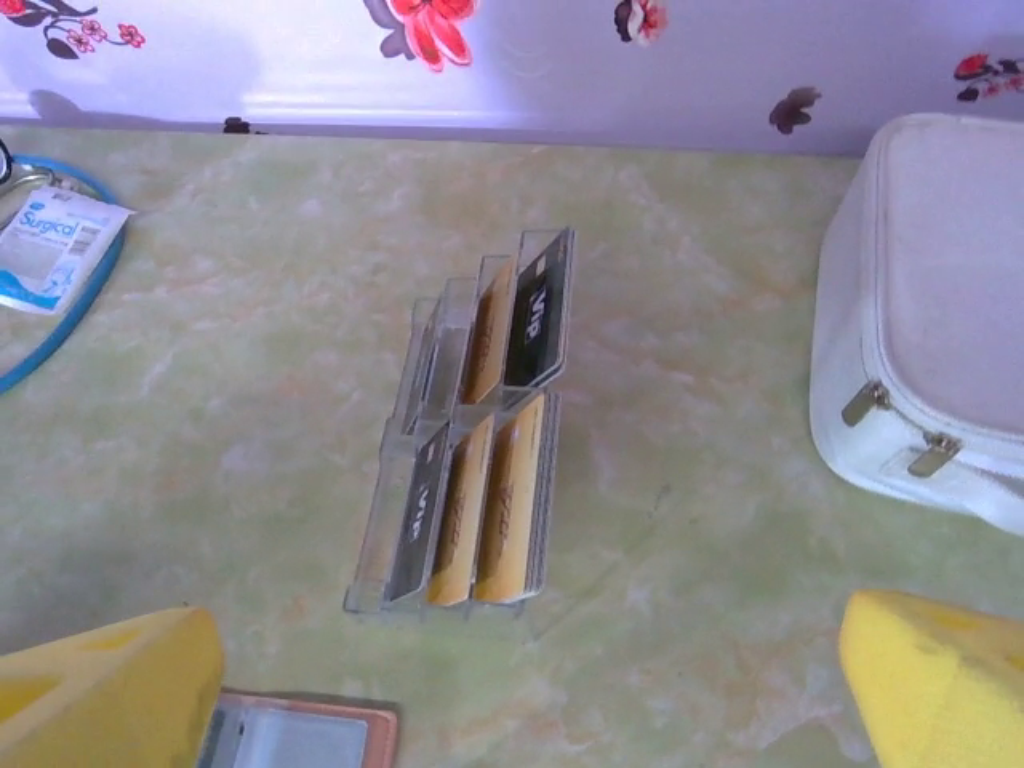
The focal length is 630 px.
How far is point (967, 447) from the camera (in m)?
0.282
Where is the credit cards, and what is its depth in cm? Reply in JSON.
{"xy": [482, 434], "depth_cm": 30.4}
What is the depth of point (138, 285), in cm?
47.2
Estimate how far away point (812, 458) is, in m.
0.369
